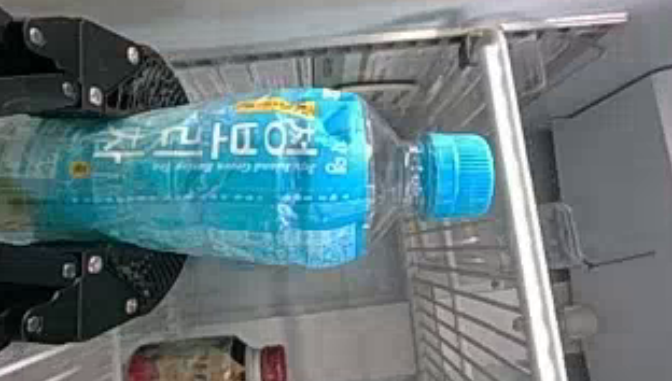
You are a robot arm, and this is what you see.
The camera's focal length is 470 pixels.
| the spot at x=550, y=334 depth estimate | 228 millimetres |
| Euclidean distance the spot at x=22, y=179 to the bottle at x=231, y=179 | 66 millimetres |
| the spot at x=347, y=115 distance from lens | 118 millimetres |
